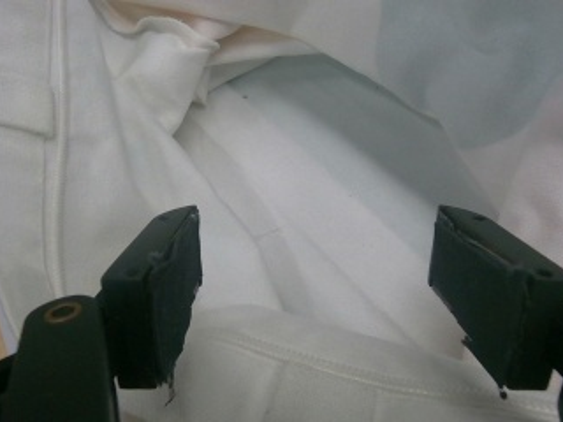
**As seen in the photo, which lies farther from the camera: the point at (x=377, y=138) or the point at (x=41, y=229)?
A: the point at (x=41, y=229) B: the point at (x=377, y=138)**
B

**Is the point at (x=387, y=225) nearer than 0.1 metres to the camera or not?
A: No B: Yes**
A

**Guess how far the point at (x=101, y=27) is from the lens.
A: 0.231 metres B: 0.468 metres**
A

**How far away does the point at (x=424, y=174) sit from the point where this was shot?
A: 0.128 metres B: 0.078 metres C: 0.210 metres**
C

